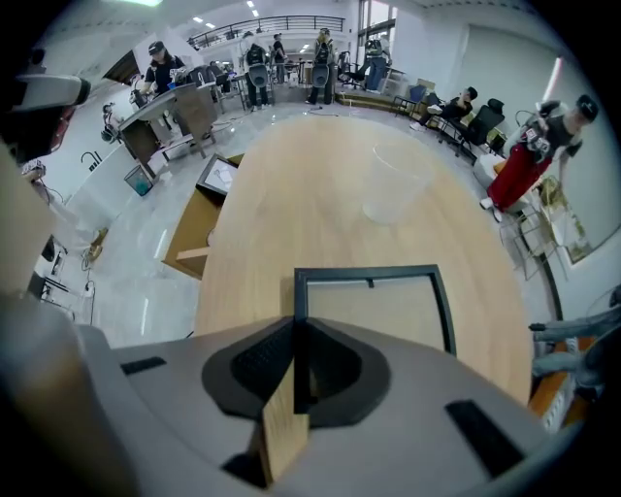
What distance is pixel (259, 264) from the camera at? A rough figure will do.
approx. 15 cm
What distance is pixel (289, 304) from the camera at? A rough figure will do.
approx. 13 cm
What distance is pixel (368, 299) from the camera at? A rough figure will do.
approx. 12 cm
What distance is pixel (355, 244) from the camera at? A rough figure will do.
approx. 16 cm
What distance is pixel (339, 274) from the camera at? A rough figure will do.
approx. 12 cm
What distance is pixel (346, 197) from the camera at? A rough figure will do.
approx. 19 cm
